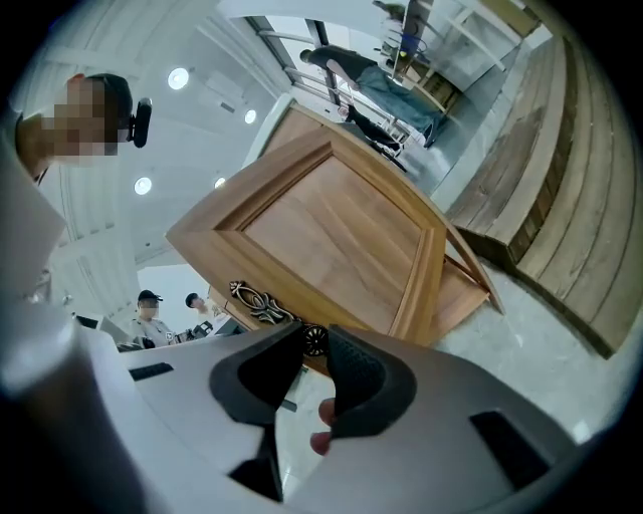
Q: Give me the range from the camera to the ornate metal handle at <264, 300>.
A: 4.6 inches.
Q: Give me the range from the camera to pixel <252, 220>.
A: 5.5 inches.
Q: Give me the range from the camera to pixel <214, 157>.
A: 165.6 inches.
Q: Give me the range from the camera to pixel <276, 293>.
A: 4.7 inches.
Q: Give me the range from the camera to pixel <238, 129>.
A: 161.0 inches.
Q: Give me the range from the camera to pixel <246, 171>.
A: 5.6 inches.
